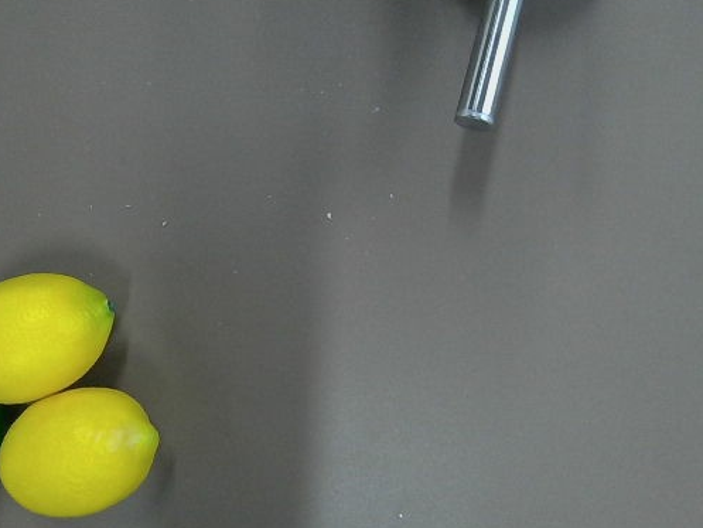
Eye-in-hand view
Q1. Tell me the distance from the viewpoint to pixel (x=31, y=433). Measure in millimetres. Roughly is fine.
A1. 336 mm

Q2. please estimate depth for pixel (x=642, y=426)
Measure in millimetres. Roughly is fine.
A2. 362 mm

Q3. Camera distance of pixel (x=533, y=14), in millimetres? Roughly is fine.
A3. 364 mm

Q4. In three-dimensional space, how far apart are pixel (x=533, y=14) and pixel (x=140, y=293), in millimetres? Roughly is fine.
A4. 276 mm

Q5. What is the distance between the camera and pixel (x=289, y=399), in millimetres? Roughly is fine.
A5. 379 mm

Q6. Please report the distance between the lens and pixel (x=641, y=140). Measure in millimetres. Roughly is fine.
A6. 360 mm

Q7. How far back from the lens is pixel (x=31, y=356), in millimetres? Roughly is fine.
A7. 332 mm

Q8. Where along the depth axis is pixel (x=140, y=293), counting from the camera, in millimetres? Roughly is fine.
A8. 386 mm

